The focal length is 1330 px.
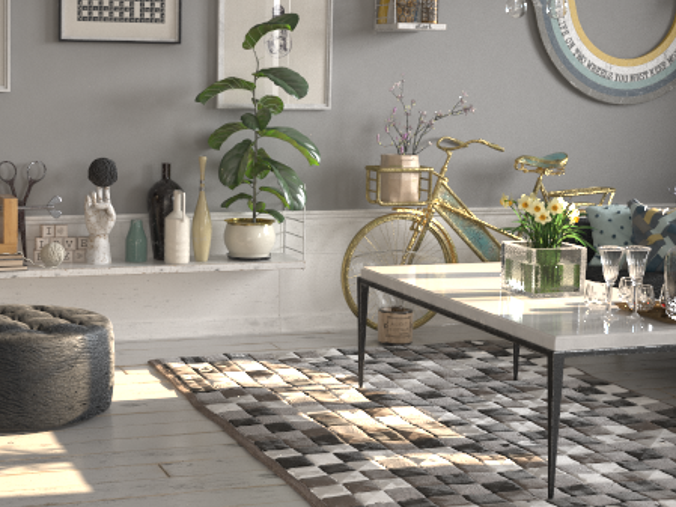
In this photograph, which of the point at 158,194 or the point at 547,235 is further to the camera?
the point at 158,194

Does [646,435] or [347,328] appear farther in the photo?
[347,328]

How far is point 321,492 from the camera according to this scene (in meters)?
4.02

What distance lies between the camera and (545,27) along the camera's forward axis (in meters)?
6.85

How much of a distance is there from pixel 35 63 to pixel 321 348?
1.85 m

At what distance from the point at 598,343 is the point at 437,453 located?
29.1 inches

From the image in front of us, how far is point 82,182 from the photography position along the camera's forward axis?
20.0 ft

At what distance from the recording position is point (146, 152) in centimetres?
618

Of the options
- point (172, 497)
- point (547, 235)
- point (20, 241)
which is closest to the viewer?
point (172, 497)

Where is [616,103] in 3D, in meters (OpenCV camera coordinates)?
(1.46, -0.79, 7.07)

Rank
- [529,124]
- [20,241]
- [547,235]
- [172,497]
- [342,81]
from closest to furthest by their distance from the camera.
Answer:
1. [172,497]
2. [547,235]
3. [20,241]
4. [342,81]
5. [529,124]

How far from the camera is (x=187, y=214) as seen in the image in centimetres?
627

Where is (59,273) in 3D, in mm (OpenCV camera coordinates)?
(-1224, 87, 5798)

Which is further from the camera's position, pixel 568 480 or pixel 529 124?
pixel 529 124

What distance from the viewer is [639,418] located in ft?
16.6

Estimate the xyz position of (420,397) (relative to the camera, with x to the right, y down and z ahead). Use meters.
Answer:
(0.32, 0.56, 5.24)

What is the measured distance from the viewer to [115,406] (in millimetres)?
5006

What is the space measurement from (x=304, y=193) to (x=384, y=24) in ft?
3.10

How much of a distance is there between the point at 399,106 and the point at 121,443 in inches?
107

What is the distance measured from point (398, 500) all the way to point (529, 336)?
0.63 meters

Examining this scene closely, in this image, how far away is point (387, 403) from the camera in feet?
16.7

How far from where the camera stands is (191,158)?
20.6 feet

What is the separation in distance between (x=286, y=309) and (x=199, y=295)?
1.49ft
